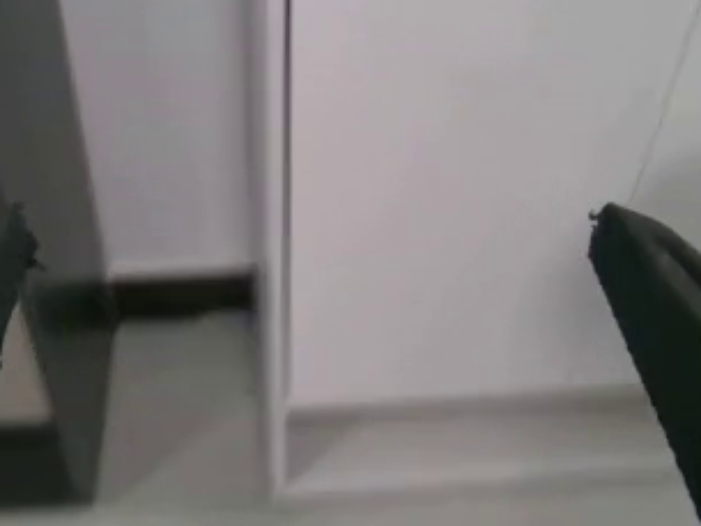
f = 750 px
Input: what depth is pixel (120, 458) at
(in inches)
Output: 26.8 inches.
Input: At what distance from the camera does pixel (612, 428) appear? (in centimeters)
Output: 72.6 centimeters.
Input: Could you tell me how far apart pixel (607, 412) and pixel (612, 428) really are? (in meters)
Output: 0.016 meters.
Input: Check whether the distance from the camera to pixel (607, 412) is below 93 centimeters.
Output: Yes.
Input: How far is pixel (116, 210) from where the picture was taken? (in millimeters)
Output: 728 millimeters.
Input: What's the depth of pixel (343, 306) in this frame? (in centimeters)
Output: 54.2 centimeters.
